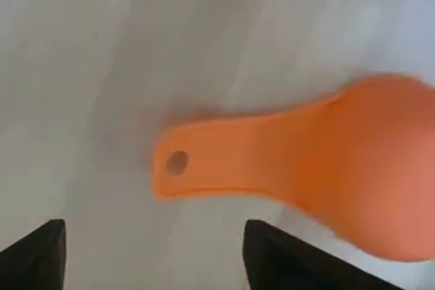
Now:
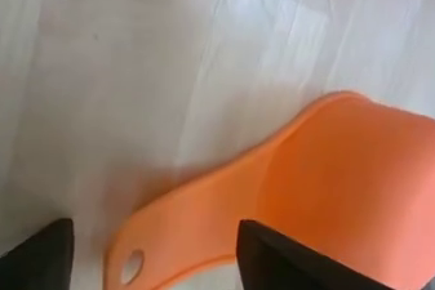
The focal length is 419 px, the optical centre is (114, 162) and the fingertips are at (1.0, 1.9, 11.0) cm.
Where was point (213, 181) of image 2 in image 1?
[255, 123]
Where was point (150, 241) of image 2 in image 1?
[194, 151]
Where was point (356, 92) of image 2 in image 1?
[415, 76]
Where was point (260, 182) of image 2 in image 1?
[298, 134]
